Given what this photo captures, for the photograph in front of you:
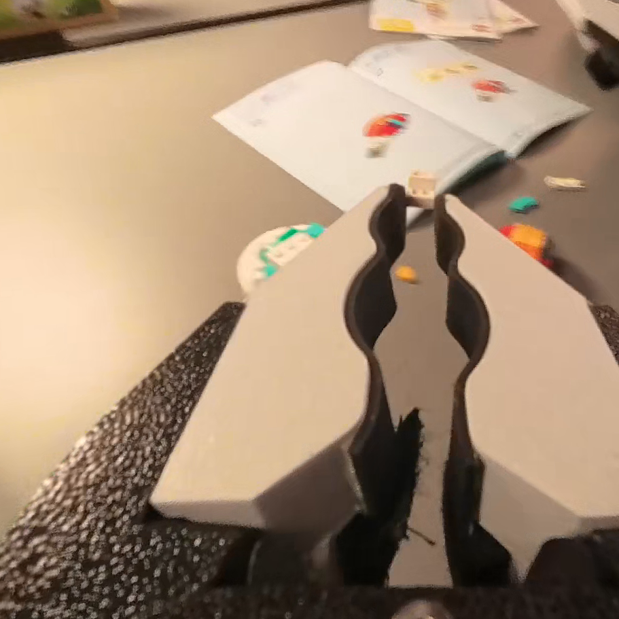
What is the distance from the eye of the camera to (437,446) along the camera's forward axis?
0.229 metres

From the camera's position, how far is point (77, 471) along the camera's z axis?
77 mm

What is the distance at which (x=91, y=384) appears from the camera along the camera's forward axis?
26.2 centimetres

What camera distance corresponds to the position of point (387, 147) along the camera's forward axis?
353mm

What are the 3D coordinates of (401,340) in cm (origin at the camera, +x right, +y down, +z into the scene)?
(4.8, 1.4, 26.6)

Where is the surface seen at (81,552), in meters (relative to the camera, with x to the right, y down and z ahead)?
(-0.023, 0.026, 0.069)

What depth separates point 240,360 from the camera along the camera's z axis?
8.9 centimetres

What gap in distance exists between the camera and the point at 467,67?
44.9 cm

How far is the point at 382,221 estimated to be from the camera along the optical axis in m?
0.119

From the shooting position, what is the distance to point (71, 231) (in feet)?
1.081

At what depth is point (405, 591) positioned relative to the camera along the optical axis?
0.180 ft
